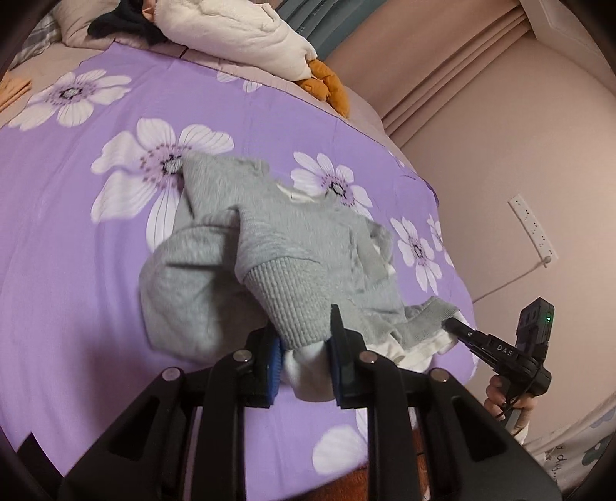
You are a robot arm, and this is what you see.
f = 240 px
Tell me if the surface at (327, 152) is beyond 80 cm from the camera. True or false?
false
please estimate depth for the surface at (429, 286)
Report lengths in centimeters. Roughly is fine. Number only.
53
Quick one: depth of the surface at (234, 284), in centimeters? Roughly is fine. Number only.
14
